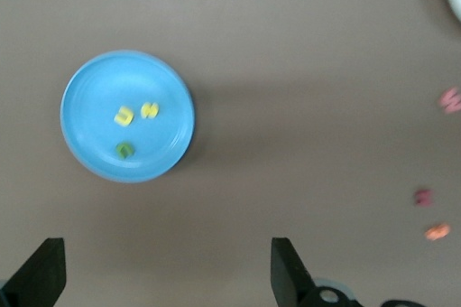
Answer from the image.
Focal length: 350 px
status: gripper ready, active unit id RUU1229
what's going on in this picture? a robot gripper is over a blue plate holding two small yellow pieces and a green one, with a few pink, red and orange pieces lying off to the right.
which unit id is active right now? RUU1229
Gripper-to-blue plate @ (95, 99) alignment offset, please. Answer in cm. 13.7 cm to the left, 5.0 cm up.
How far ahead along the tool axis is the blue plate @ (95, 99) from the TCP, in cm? Approximately 37.5 cm.
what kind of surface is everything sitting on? a plain greyish-brown surface
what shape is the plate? it's round.
